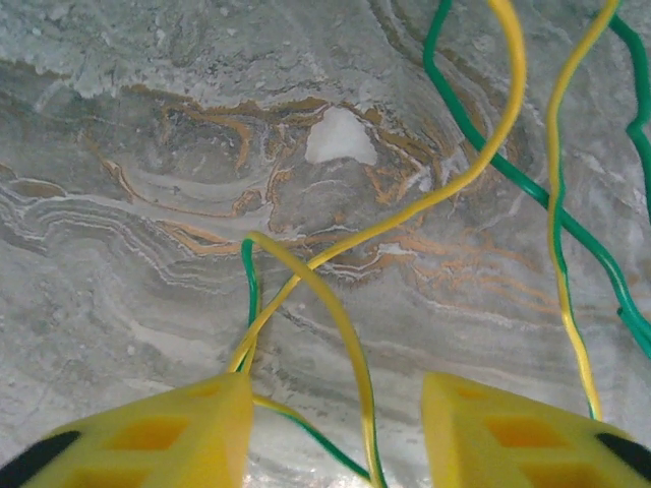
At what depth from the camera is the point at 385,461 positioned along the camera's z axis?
0.118 m

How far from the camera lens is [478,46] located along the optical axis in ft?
0.399

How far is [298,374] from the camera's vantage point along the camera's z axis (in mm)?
119

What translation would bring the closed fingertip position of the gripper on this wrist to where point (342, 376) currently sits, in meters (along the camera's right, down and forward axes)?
(0.002, 0.004, 0.026)

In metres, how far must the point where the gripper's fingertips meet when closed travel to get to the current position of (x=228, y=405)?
0.027

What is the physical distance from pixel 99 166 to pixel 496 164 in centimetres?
12.1

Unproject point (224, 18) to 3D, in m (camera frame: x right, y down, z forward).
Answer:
(-0.033, -0.070, 0.123)

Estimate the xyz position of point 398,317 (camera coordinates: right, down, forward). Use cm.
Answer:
(2.0, 2.2, 11.9)

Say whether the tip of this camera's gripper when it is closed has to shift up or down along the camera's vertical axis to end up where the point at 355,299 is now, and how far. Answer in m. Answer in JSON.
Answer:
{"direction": "up", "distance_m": 0.019}

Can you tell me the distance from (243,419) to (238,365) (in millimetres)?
31

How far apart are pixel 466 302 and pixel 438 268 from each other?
0.013 meters

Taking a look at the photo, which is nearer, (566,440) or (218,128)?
(566,440)

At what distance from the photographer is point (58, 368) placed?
11.9 cm

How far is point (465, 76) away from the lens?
0.398ft

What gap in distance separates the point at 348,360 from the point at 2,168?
121mm

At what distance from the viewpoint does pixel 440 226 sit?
12.0 cm

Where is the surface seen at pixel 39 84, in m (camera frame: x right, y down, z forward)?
(-0.090, -0.050, 0.122)

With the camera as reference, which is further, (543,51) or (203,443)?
(543,51)

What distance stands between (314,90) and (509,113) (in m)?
0.059

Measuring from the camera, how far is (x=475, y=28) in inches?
4.79

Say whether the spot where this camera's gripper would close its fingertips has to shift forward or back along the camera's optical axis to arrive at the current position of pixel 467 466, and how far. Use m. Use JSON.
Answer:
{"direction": "back", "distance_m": 0.028}

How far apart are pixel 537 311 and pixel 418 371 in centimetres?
4.0

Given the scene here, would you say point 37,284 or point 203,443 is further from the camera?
point 37,284

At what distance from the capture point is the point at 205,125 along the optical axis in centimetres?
12.2

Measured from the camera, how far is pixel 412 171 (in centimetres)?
12.0
